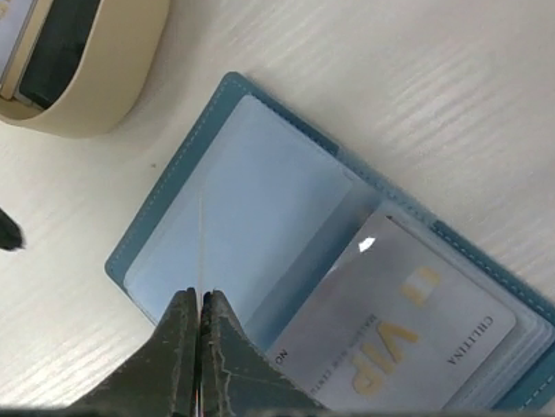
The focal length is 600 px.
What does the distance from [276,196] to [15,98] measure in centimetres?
16.9

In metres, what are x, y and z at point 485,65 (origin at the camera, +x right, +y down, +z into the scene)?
(0.066, -0.045, 0.201)

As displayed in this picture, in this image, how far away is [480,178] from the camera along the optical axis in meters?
0.20

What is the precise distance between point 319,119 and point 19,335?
189 millimetres

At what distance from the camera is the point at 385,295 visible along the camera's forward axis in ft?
0.64

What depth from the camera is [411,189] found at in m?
0.21

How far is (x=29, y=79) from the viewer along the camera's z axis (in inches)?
11.45

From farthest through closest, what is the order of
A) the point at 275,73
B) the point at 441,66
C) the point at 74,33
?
the point at 74,33 > the point at 275,73 > the point at 441,66

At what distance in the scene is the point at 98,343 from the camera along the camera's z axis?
26.6cm

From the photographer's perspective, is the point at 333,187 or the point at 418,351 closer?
the point at 418,351

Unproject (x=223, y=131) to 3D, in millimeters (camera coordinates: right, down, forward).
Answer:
(-22, -30, 234)

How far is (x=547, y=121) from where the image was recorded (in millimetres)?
191

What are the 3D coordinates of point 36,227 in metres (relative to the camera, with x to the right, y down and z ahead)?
(-0.124, 0.010, 0.293)

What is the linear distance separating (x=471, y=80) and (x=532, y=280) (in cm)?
6.6

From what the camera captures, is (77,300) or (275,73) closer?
(275,73)

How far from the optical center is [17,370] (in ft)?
0.95

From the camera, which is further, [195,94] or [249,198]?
[195,94]

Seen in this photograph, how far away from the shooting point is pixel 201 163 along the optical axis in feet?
0.78

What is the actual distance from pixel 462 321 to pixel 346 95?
89 mm

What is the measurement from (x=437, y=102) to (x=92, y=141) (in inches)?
6.29

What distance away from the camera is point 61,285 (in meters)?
0.28

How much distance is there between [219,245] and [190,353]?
130mm

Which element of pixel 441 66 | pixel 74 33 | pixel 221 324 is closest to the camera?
pixel 221 324
